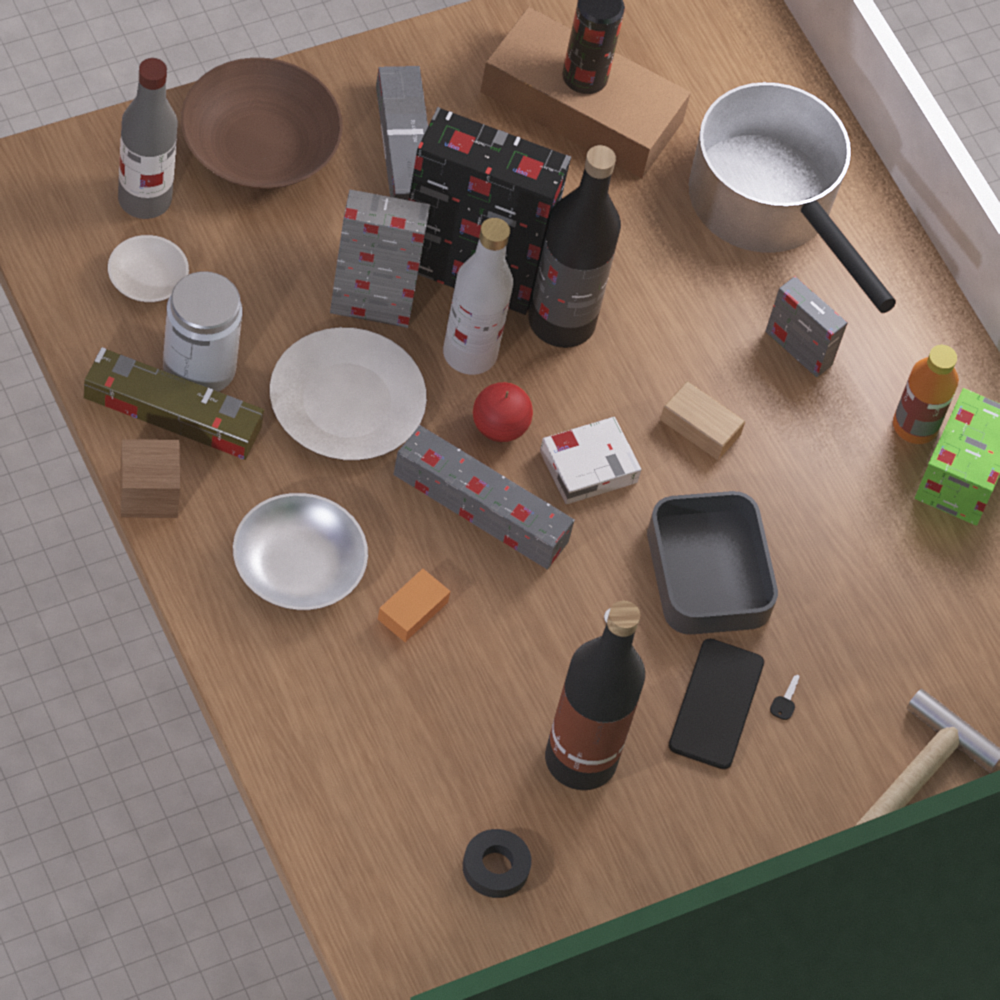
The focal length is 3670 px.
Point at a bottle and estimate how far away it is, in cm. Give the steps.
Pixel: (148, 146)
Endpoints: (121, 136), (175, 140)
Apparent span = √((175 − 121)² + (140 − 136)²) = 54 px
Physical span ≈ 5.8 cm
Depth = focal length × physical span / apparent span = 3670 × 5.8 / 54 = 394.2 cm
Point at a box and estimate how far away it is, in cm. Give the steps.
Pixel: (585, 120)
Endpoints: (499, 46), (670, 137)
Apparent span = √((670 − 499)² + (137 − 46)²) = 194 px
Physical span ≈ 22.1 cm
Depth = focal length × physical span / apparent span = 3670 × 22.1 / 194 = 418.1 cm
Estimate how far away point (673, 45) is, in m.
4.280
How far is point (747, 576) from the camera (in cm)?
391.3
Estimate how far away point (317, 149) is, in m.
4.121
